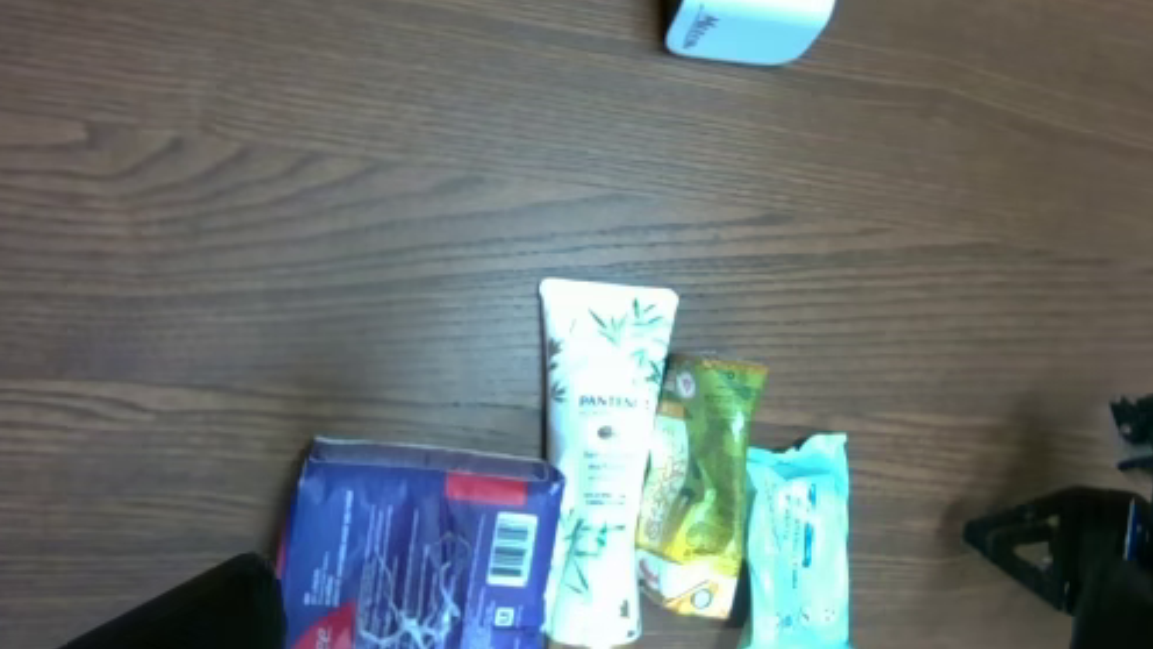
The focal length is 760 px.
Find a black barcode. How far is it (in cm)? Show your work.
Location: (514, 533)
Endpoints: (506, 585), (518, 512)
Apparent span = sqrt((518 - 506)**2 + (585 - 512)**2) = 74 px
Actual span ~ 3.4 cm
Distance from the camera = focal length * actual span / apparent span = 760 * 3.4 / 74 = 34.9 cm
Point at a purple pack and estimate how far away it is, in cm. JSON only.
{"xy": [417, 545], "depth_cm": 33.5}
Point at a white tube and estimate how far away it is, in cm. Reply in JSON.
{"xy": [607, 319], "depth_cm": 41.2}
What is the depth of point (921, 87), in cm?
50.8
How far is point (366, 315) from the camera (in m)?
0.391
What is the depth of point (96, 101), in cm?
36.0
